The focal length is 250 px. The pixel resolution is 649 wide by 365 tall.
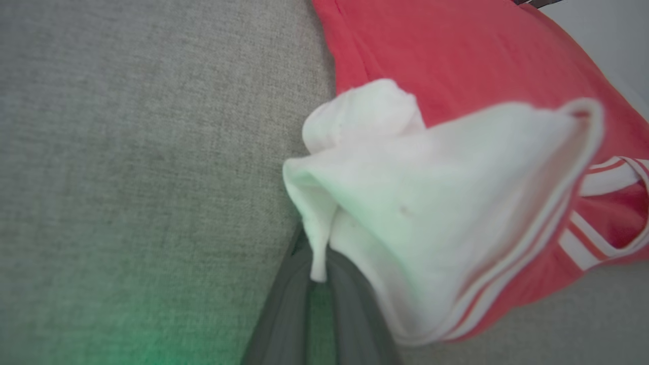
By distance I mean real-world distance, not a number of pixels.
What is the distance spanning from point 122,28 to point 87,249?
77 mm

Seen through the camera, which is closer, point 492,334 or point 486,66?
point 492,334

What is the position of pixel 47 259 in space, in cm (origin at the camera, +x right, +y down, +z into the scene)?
(-7.6, 2.4, 6.5)

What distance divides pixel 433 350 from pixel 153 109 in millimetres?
129

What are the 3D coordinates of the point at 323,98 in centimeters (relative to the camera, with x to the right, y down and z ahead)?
(0.0, -3.1, 10.2)

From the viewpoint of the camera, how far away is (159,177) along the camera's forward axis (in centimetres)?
7.8

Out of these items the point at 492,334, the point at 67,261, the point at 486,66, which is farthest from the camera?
the point at 486,66

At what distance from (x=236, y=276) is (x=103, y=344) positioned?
0.127ft

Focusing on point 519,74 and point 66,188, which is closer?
point 66,188

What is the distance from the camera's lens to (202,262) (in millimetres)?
75

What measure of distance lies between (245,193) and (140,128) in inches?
1.55

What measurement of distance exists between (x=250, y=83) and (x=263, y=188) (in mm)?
41

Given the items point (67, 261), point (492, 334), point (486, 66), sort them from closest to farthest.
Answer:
point (67, 261) < point (492, 334) < point (486, 66)

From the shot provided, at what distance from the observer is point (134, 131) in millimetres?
79

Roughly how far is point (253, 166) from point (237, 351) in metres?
0.06

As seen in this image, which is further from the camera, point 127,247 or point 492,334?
point 492,334

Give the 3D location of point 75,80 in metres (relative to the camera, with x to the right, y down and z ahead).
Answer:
(-0.081, -0.031, 0.078)

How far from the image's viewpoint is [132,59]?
0.09 meters

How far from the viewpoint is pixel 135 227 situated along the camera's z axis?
73mm

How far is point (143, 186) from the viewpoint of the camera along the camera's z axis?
2.98 inches

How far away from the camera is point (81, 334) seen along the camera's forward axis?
0.06 meters

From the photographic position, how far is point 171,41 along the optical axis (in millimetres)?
91

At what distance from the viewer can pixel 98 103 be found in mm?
78
